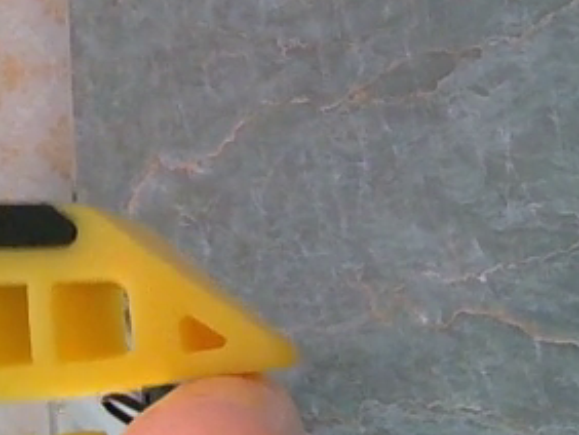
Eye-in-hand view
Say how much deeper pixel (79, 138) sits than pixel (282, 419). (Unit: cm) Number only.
53.6
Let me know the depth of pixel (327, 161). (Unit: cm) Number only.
38.7
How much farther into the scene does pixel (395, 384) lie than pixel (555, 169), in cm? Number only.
8.6
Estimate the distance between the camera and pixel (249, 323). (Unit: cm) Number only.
11.0
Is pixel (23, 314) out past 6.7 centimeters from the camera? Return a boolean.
True
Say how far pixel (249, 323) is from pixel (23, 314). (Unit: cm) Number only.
3.0
